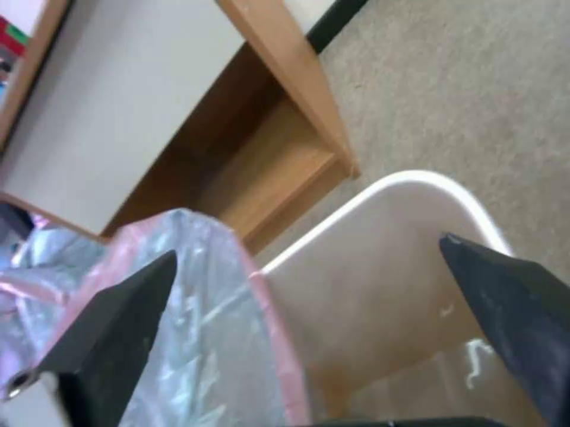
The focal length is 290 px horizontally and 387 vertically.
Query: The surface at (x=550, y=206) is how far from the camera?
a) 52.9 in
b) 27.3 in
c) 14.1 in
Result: c
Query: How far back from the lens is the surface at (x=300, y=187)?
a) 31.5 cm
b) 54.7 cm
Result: b
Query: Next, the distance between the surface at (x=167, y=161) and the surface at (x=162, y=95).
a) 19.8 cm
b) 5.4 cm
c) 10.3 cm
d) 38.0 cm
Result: d
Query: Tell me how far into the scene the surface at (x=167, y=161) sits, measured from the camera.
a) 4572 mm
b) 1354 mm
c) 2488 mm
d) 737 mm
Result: d
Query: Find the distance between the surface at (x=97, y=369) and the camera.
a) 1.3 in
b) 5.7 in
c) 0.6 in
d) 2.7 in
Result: d
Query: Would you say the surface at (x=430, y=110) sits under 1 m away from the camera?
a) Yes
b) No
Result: a
